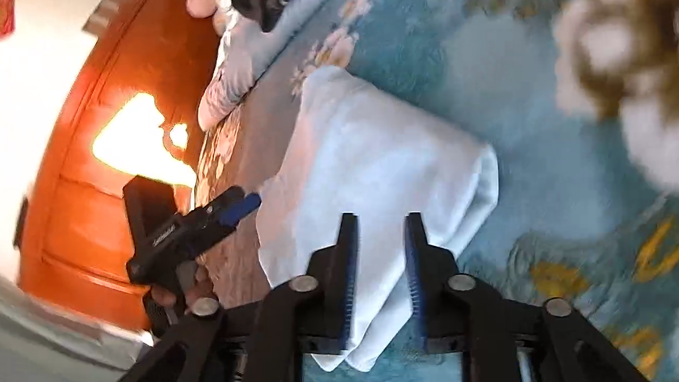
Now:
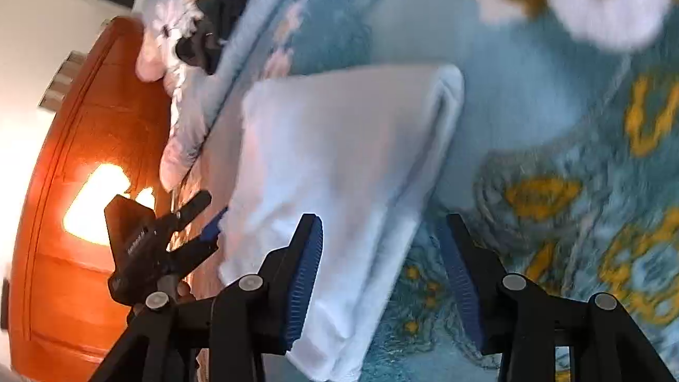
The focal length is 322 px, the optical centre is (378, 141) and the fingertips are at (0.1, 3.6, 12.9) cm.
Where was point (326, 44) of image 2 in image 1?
[395, 47]
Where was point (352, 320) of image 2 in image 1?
[376, 318]
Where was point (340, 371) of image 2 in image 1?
[357, 358]
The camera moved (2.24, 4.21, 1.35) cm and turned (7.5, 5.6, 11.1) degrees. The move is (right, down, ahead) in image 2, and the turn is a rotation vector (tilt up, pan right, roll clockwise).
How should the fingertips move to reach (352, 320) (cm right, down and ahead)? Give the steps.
In image 1: (376, 318)
Lens distortion: too large to triangulate
Estimated depth ≈ 14.0 cm
Right of the camera ≈ -1.3 cm
Down from the camera ≈ 8.8 cm
From the fingertips = (right, down, depth) - fingertips = (-1.3, 8.8, 14.0) - (0.1, 3.6, 12.9) = (-1.4, 5.2, 1.1) cm
Between the fingers? no
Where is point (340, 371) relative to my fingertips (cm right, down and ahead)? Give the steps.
In image 1: (357, 358)
Lens distortion: too large to triangulate
Estimated depth ≈ 14.0 cm
Right of the camera ≈ -2.0 cm
Down from the camera ≈ 12.4 cm
From the fingertips = (right, down, depth) - fingertips = (-2.0, 12.4, 14.0) - (0.1, 3.6, 12.9) = (-2.1, 8.8, 1.1) cm
Between the fingers? no
